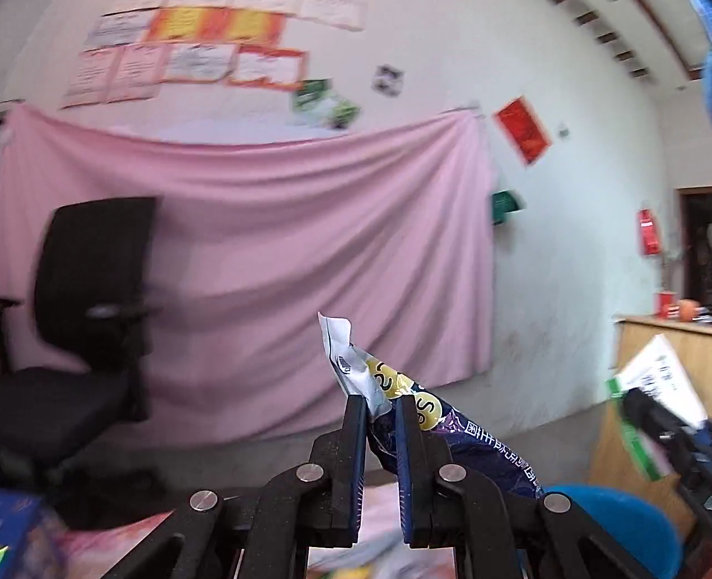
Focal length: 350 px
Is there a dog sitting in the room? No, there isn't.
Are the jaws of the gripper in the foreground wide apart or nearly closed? The jaws are nearly closed, with only a narrow gap between them.
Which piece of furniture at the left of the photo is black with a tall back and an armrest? Chair
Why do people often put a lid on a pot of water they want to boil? The lid keeps heat in, so the water boils sooner.
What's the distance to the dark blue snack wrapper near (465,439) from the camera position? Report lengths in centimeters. Maybe 12 centimeters.
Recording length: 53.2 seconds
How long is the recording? 53.2 seconds
